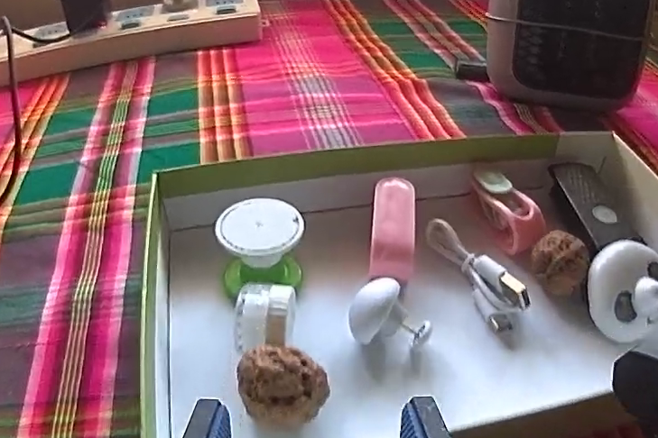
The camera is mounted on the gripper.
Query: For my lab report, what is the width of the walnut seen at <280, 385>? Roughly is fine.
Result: 29 millimetres
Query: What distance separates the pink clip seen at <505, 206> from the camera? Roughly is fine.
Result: 237 millimetres
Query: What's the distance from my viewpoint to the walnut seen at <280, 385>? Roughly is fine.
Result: 167 millimetres
